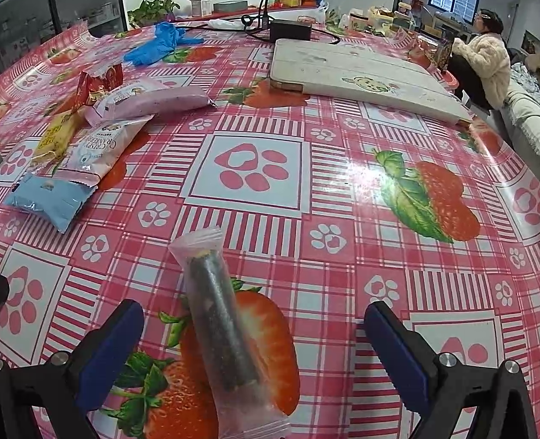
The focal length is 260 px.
Input: Estimate the extra distance from the camera to the spot at pixel <286, 60> compared with the spot at pixel <104, 348>. In centimetres, please. Just the number.
Output: 20.3
Input: Who's closer to the camera, the spot at pixel <323, 263> or the spot at pixel <388, 130>?
Output: spot at pixel <323, 263>
Input: The spot at pixel <171, 88> closer than 40 cm to the lens? Answer yes or no.
Output: yes
Input: Is the spot at pixel <334, 240> further away from the camera than the spot at pixel <204, 248>? Answer yes or no.
Output: yes
Input: How far off is the spot at pixel <171, 88> from the spot at pixel <323, 263>? In centimetres, please. Just the number.
Output: 18.6
Input: how far apart the spot at pixel <334, 240> and the spot at pixel <204, 248>
In centimetres, please. Just the number.
Output: 6.7
Input: Estimate the real-world distance between the spot at pixel <104, 348> and the spot at pixel <388, 130>. In centimetres, please. Just the number.
Output: 24.2
